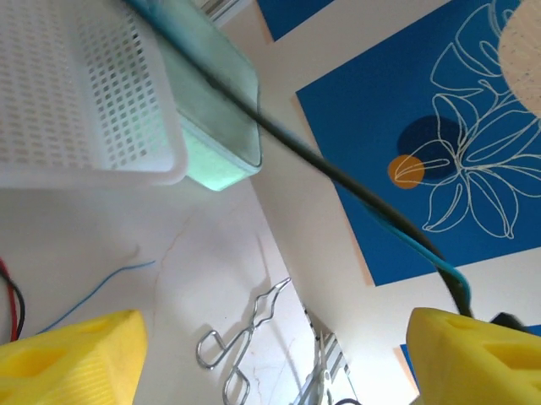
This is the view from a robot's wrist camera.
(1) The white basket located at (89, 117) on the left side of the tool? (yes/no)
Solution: yes
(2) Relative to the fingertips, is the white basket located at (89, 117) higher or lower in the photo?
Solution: higher
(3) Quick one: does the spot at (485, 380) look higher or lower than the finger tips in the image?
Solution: lower
